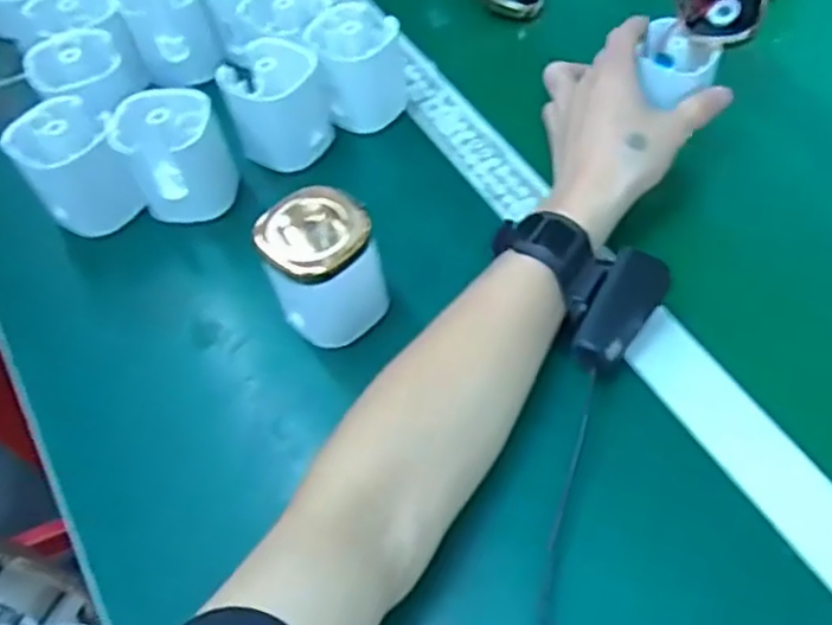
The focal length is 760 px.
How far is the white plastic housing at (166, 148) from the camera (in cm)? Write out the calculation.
Edges: (149, 90), (203, 223)
Actual span ≈ 9.0 cm
Span in the image = √((203 − 149)² + (223 − 90)²) = 144 px
Depth = focal length × actual span / span in the image = 760 × 9.0 / 144 = 47.5 cm
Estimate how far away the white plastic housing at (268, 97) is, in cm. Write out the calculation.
Edges: (251, 40), (303, 170)
Actual span ≈ 9.4 cm
Span in the image = √((303 − 251)² + (170 − 40)²) = 140 px
Depth = focal length × actual span / span in the image = 760 × 9.4 / 140 = 51.0 cm
